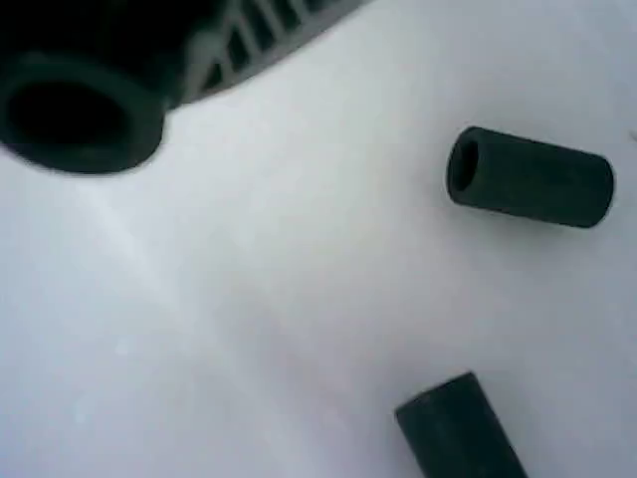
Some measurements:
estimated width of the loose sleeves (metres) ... 0.019
